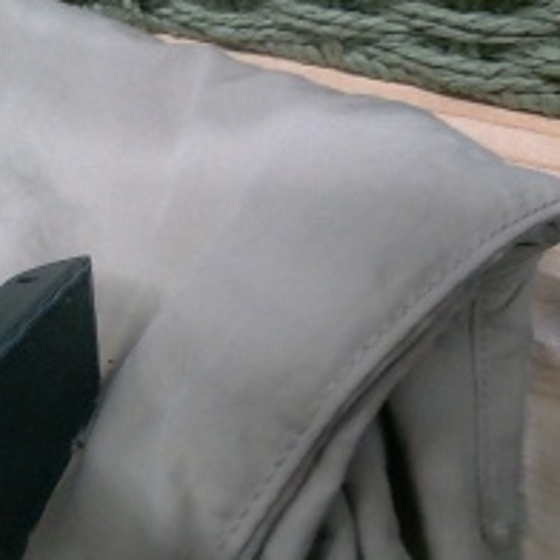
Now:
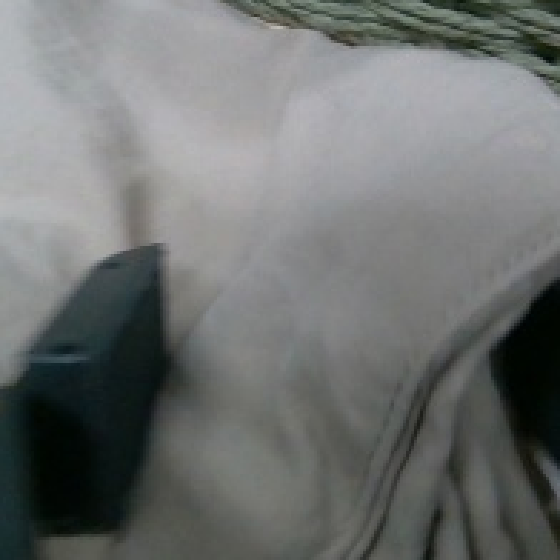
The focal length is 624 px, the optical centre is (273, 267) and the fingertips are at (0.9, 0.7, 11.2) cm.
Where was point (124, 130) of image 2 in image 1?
[24, 163]
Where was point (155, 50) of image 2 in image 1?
[55, 83]
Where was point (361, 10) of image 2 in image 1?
[257, 18]
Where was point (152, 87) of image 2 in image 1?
[54, 120]
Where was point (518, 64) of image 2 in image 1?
[411, 62]
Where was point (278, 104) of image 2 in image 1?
[184, 128]
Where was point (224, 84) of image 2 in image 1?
[128, 113]
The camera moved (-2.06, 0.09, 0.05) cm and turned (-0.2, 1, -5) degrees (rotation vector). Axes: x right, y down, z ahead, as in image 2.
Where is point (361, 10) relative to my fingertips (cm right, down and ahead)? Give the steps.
Same point in image 1: (257, 18)
Lens distortion: small
With the camera's turn undone = (257, 18) rotated by (0.2, -1, 5) degrees = (268, 14)
Disparity in x = 268 - 361 = -93 px
Pixels from centre = 268 - 273 = -5 px
Depth = (focal length * move right - pixels from centre * move ahead) / disparity = (624 * (-2.06) - (-5) * 0.05) / (-93) = (-1285.44 - (-0.25)) / (-93) = -1285.19 / (-93) = 13.8 cm
Right of the camera = (x - centre x) * depth / focal length = (361 - 273) * 13.8 / 624 = 1.9 cm
Down from the camera = (y - centre y) * depth / focal length = (10 - 267) * 13.8 / 624 = -5.7 cm
From the fingertips = (right, down, depth) - fingertips = (1.9, -5.7, 13.8) - (0.9, 0.7, 11.2) = (1.0, -6.4, 2.6) cm
Would the fingertips close on that exact spot? no
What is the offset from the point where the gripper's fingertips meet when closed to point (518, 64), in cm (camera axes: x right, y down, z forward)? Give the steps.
Same point in image 1: (411, 62)
Lens distortion: small
With the camera's turn undone = (411, 62) rotated by (0.2, -1, 5) degrees = (417, 73)
Disparity in x = 417 - 518 = -101 px
Pixels from centre = 417 - 273 = 144 px
Depth = (focal length * move right - pixels from centre * move ahead) / disparity = (624 * (-2.06) - 144 * 0.05) / (-101) = (-1285.44 - 7.2) / (-101) = -1292.64 / (-101) = 12.8 cm
Right of the camera = (x - centre x) * depth / focal length = (518 - 273) * 12.8 / 624 = 5.0 cm
Down from the camera = (y - centre y) * depth / focal length = (64 - 267) * 12.8 / 624 = -4.2 cm
From the fingertips = (right, down, depth) - fingertips = (5.0, -4.2, 12.8) - (0.9, 0.7, 11.2) = (4.1, -4.9, 1.6) cm
Would the fingertips close on that exact spot? no
